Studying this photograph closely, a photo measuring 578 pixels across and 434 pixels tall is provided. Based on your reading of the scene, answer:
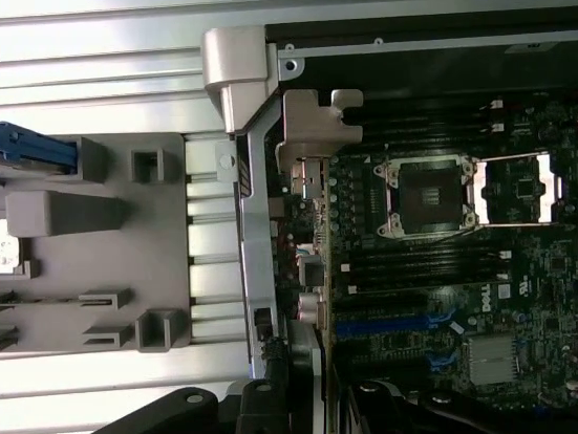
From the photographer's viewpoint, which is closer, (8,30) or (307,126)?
(307,126)

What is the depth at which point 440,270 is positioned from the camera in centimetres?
38.5

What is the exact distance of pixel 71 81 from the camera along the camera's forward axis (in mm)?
396

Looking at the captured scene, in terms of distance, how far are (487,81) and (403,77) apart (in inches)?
3.39

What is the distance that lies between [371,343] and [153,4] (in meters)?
0.382

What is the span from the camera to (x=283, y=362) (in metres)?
0.129

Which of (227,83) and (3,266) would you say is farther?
(3,266)

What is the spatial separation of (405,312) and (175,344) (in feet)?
0.728

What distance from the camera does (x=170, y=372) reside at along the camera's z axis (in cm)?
40.0

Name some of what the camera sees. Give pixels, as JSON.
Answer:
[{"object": "gpu", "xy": [305, 188]}]

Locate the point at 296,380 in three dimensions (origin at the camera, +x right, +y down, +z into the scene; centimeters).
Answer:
(0.2, 5.4, 13.3)

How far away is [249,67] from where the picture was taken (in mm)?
231

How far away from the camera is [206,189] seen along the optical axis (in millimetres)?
400

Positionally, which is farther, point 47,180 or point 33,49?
point 33,49

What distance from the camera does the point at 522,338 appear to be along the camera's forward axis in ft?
1.286

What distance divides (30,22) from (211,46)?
0.273 meters

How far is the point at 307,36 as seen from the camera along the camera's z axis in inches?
9.14

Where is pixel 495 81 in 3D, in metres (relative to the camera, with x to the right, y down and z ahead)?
(0.171, -0.112, 0.345)
